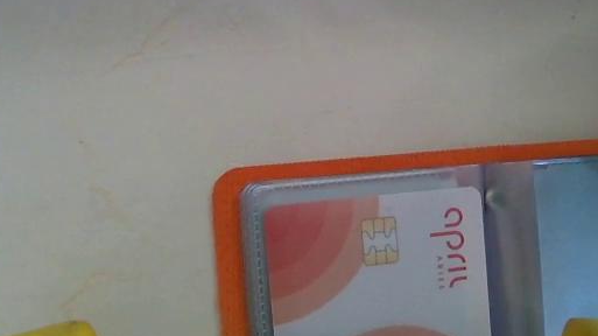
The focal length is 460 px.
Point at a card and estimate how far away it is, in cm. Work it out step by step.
Location: (378, 275)
Opposite edges: (274, 333), (489, 319)
Span in pixels = √((489 - 274)² + (333 - 319)²) = 215 px
Actual span ≈ 5.7 cm
Distance = focal length · actual span / span in pixels = 460 · 5.7 / 215 = 12.2 cm
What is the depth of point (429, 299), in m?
0.120
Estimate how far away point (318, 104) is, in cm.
12.0
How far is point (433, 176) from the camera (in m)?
0.124
